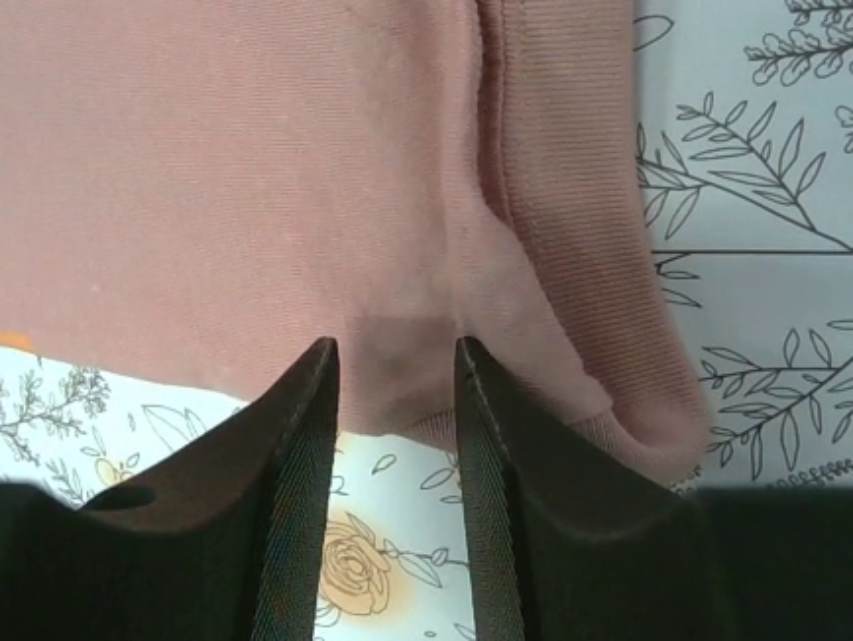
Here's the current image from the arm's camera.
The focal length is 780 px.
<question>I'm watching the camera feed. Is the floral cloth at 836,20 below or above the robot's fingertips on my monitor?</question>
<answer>Above.</answer>
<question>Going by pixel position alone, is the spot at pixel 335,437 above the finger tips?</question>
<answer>No.</answer>
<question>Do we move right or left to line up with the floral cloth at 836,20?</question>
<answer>Right.</answer>
